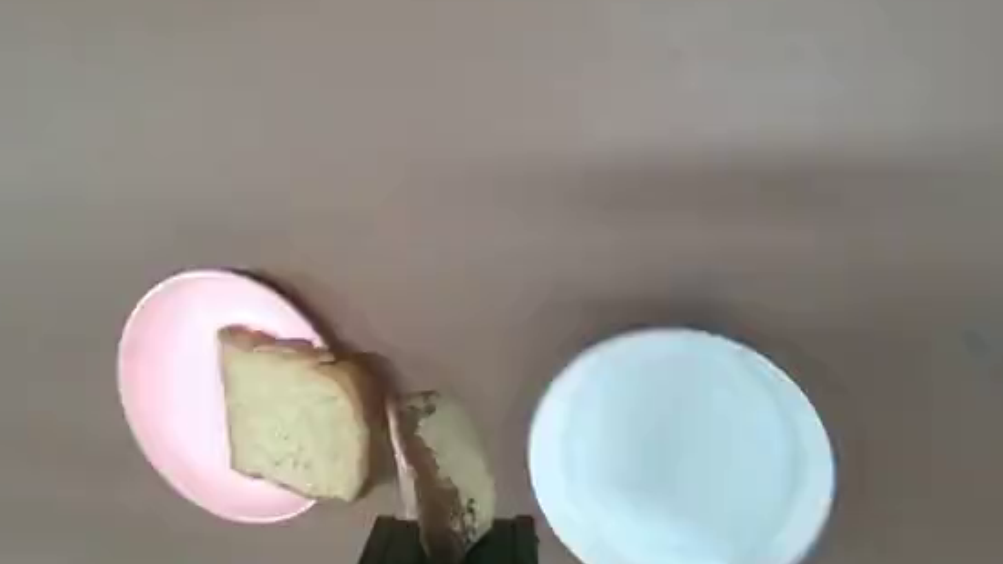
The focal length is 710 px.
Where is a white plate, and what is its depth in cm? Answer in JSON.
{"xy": [682, 466], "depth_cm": 45.3}
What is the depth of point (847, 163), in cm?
38.3
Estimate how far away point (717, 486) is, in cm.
45.0
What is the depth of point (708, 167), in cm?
40.5
